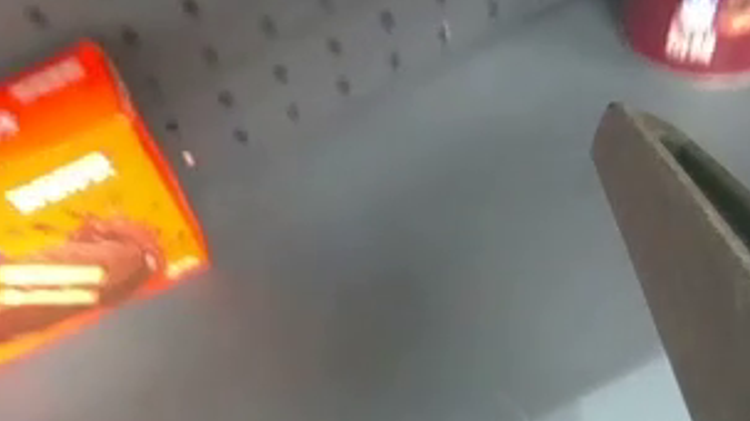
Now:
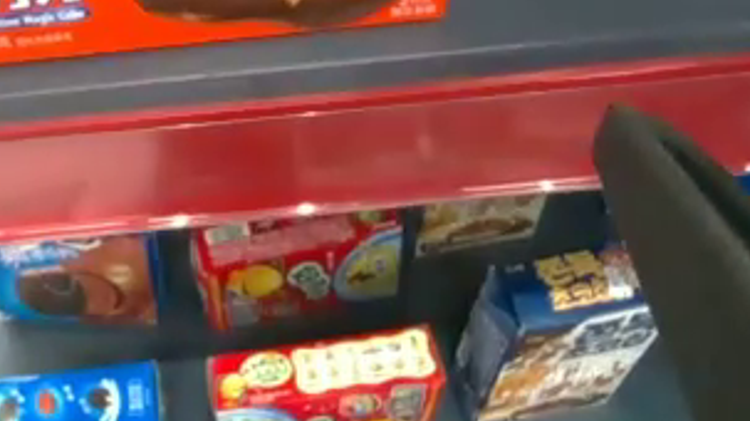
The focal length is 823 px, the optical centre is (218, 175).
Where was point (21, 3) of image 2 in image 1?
out of view
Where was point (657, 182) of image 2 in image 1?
on the gripper
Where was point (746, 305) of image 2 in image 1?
on the gripper
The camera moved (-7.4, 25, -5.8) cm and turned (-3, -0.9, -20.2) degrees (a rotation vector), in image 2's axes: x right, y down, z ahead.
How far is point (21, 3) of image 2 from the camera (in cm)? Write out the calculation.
In image 1: out of view, so can't triangulate
Estimated depth ≈ 22.9 cm
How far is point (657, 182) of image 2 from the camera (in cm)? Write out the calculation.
In image 1: it moves with the camera, so can't triangulate
Estimated depth ≈ 10.6 cm
